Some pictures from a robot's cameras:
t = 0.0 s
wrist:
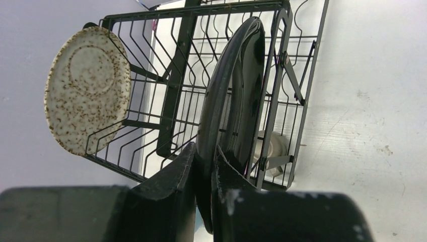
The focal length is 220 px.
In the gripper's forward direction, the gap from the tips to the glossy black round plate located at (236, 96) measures 3.7 centimeters.
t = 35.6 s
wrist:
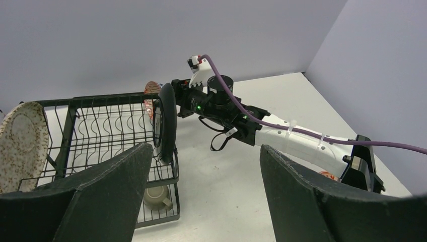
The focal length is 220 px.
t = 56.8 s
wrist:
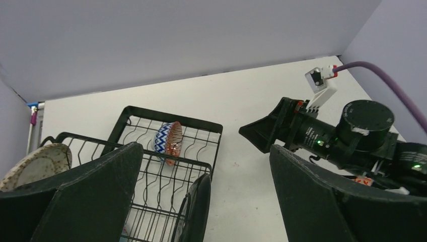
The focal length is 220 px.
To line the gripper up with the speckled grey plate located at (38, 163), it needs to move 24.6 centimeters left.
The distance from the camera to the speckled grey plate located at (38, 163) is 30.9 centimeters.
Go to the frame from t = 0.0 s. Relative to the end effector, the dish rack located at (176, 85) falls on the left.
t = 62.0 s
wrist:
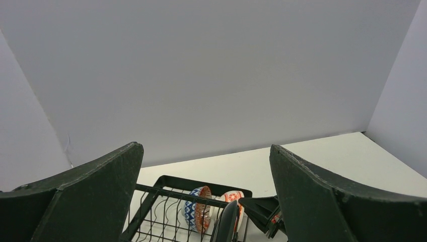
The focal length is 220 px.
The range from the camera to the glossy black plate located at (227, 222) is 25.3 centimeters.
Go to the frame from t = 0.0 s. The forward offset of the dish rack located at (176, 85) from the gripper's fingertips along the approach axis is 29.6 centimeters.
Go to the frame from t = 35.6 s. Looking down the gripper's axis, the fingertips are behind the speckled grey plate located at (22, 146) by 10.8 centimeters.
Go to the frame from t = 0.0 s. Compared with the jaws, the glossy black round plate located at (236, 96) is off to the right.
